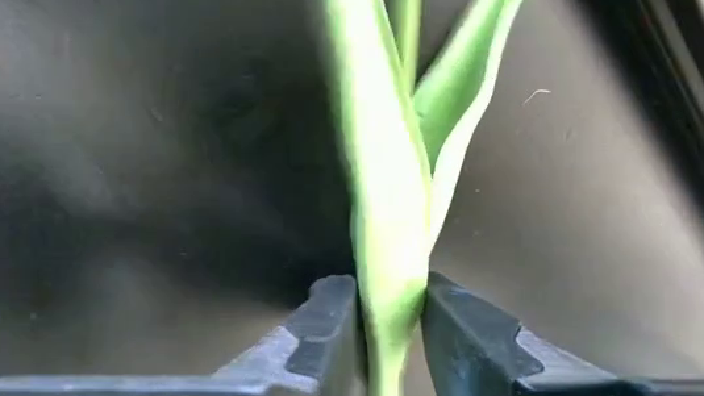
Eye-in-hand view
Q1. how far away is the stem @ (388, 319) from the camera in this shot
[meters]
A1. About 0.088 meters.

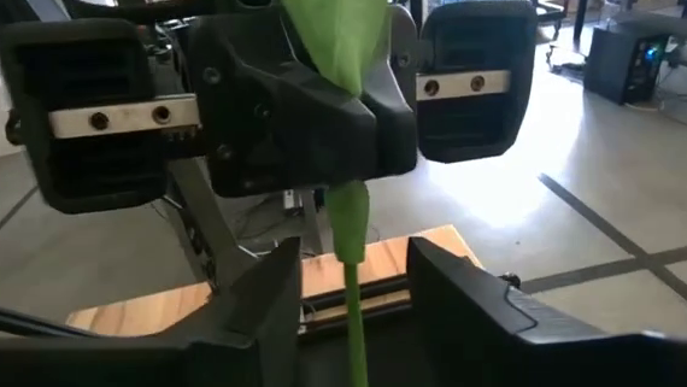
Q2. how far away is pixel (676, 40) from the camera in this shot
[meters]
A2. About 2.809 meters.

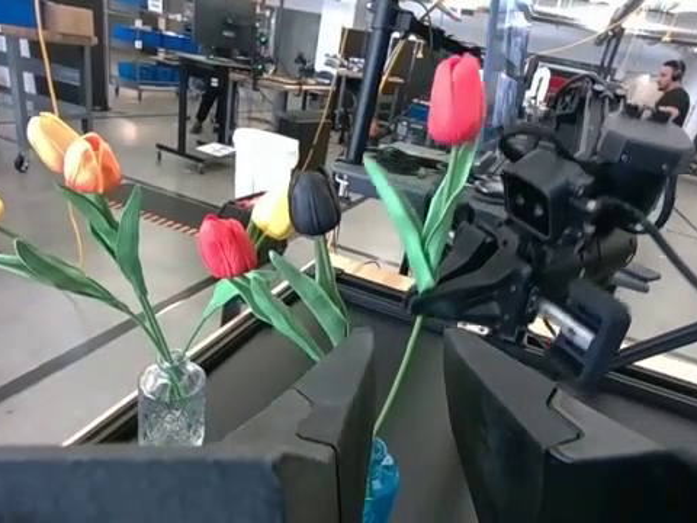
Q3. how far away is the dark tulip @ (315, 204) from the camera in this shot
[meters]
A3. About 0.313 meters.

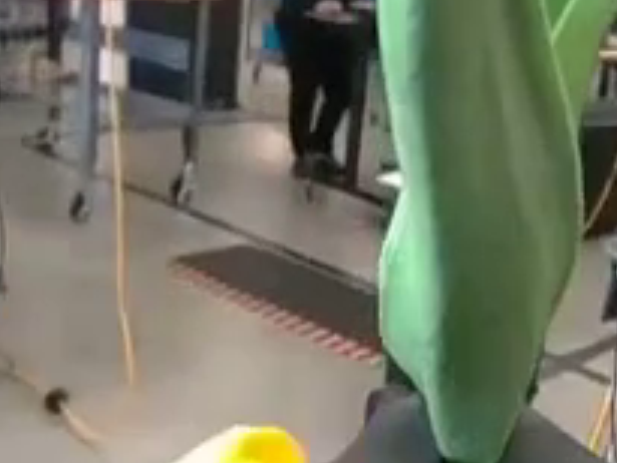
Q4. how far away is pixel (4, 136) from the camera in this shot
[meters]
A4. About 5.035 meters.

